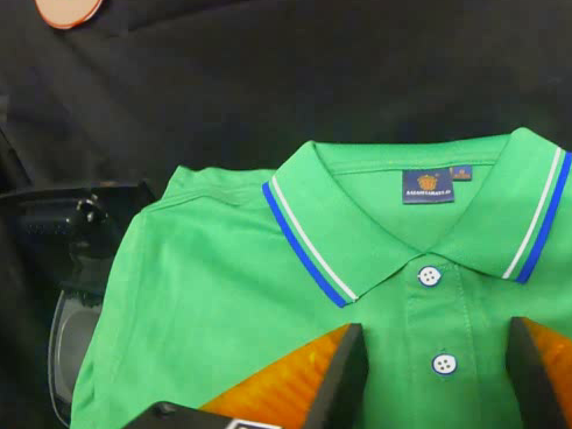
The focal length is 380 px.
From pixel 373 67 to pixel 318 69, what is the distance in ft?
0.29

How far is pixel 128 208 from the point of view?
1023mm

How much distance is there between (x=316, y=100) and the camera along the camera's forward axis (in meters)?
0.61

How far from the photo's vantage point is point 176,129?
74.3 centimetres

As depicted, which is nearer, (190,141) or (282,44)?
(282,44)

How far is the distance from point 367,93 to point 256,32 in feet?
0.73

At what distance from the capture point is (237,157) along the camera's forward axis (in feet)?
2.51

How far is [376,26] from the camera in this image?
47.7 cm

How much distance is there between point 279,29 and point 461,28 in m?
0.28

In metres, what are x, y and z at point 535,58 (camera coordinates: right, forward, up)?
(0.367, 0.437, 0.280)

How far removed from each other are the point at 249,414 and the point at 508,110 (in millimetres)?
636

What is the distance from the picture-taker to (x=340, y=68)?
1.809 ft

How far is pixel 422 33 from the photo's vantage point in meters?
0.47

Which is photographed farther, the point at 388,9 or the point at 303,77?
the point at 303,77

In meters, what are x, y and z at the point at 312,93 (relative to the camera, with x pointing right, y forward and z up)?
(0.036, 0.602, 0.228)

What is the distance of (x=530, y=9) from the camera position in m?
0.38

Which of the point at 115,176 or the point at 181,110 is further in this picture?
the point at 115,176

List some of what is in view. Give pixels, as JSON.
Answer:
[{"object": "folded green polo shirt", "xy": [205, 297]}]
